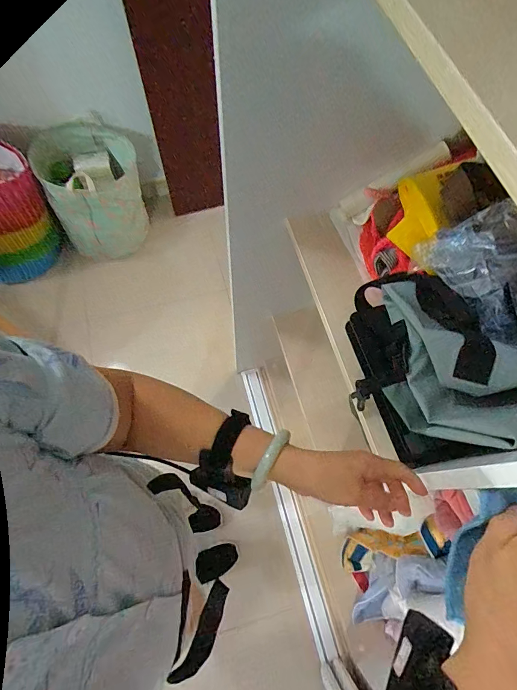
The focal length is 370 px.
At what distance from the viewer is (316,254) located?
74.7 cm

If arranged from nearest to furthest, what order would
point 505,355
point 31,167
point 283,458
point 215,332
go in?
point 283,458 < point 505,355 < point 31,167 < point 215,332

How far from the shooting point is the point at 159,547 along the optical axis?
35.5 cm

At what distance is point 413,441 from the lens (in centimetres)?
50.6

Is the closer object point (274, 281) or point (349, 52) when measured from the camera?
point (349, 52)

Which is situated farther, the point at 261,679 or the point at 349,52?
the point at 261,679

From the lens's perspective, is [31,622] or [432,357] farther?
[432,357]

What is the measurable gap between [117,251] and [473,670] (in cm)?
156.9

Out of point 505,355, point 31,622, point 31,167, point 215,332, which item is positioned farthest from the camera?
point 215,332

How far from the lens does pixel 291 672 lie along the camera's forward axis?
110.3 cm

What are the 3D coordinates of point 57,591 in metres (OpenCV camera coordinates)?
(-0.119, 0.146, 0.219)

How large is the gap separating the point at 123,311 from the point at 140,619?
155.1 centimetres

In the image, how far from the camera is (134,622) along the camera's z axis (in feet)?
0.945

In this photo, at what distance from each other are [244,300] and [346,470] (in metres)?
0.958

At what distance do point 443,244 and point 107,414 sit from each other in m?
0.449

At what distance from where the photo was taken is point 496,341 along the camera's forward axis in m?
0.434

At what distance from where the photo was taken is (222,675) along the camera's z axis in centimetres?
112.5

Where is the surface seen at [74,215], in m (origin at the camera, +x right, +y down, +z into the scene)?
(-0.675, -0.474, 1.352)

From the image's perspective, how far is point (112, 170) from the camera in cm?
142.0

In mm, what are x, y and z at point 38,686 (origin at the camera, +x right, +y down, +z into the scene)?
(-114, 177, 192)

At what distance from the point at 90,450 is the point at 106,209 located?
1.250 m

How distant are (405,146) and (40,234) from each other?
4.085 ft

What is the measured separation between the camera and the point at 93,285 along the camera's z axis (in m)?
1.669
